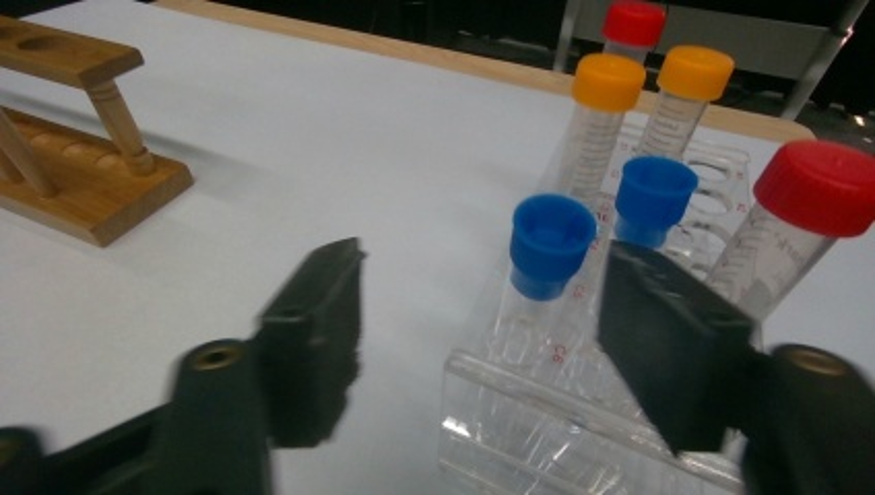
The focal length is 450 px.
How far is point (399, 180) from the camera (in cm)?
29.6
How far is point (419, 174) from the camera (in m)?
0.302
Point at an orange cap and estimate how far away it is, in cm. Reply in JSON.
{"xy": [609, 77], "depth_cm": 13.4}
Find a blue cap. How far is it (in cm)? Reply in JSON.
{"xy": [554, 223], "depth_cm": 9.3}
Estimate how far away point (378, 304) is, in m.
0.221
